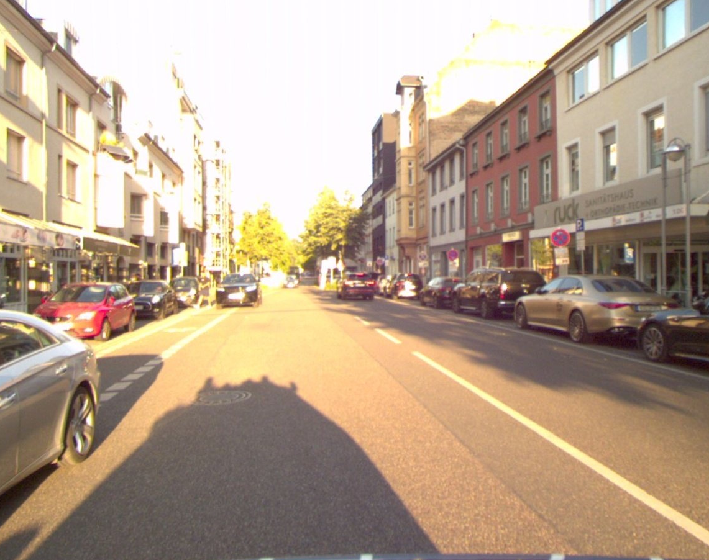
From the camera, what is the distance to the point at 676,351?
8.84 m

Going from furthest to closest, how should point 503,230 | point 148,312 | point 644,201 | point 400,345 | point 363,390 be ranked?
point 503,230, point 148,312, point 644,201, point 400,345, point 363,390

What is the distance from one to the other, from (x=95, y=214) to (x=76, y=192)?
2129 millimetres

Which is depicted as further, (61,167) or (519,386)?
(61,167)

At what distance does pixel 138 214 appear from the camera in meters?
34.4

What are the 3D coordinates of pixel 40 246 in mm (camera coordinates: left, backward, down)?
(10019, -18369, -1066)

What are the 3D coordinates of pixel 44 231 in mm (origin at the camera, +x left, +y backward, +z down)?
(10063, -18654, -1562)

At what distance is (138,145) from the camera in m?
35.3

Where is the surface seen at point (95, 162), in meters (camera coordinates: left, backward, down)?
(12.36, -27.36, -5.62)

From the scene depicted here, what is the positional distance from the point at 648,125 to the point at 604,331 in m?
9.05

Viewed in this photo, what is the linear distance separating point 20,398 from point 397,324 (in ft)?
45.2

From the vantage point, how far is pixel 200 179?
52.7 m

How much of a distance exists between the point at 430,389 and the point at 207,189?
58.9 meters

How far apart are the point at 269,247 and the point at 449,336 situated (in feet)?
171

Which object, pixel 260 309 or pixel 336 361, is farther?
pixel 260 309

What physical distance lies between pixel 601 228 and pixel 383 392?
12.2 metres

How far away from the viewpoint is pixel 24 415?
12.7 ft

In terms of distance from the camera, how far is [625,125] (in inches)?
704

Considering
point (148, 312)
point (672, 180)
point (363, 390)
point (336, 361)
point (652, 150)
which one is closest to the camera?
point (363, 390)

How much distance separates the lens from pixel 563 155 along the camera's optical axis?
21975 mm

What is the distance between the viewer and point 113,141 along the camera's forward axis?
2832cm

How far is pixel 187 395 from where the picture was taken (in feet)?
25.8

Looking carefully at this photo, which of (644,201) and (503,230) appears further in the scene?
(503,230)
